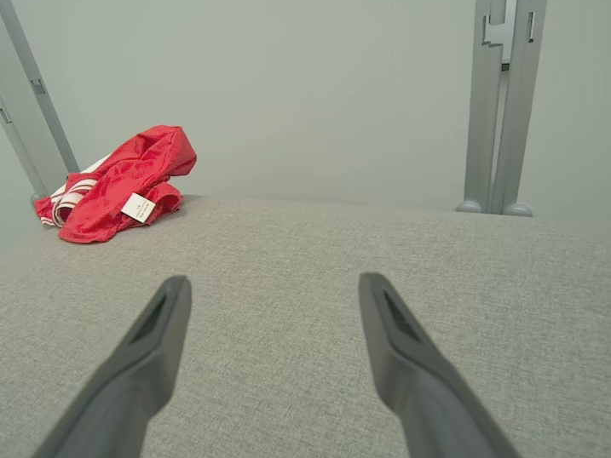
<question>Does the surface at column 56, row 186 lie farther from the camera than the surface at column 198, row 47? Yes or no?</question>
<answer>yes</answer>
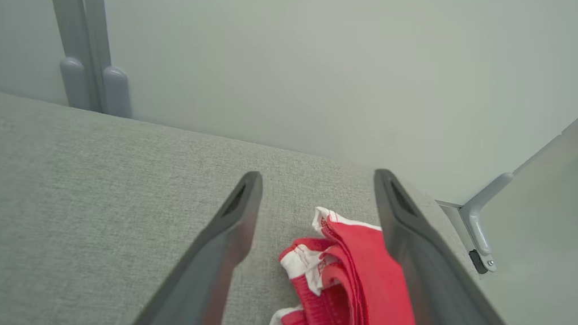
<question>Does the surface at column 30, row 114 lie farther from the camera than the surface at column 136, row 305? Yes or no?</question>
<answer>yes</answer>
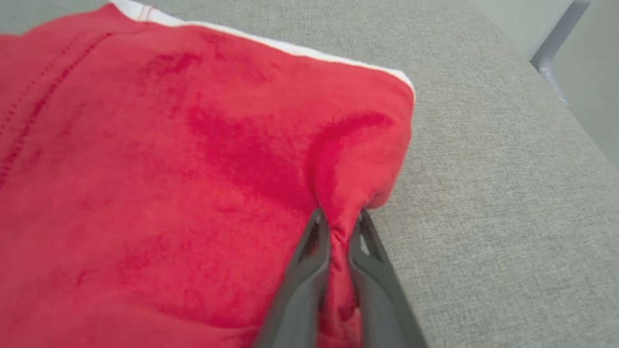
<question>Does the surface at column 263, row 16 lie farther from the camera than the surface at column 584, row 259? Yes or no?</question>
<answer>yes</answer>
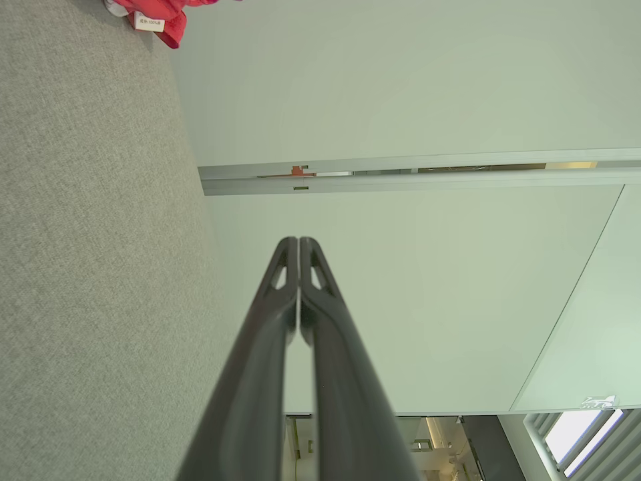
<question>Does the surface at column 23, row 355 lie farther from the camera than the surface at column 326, row 49? Yes or no?</question>
<answer>no</answer>
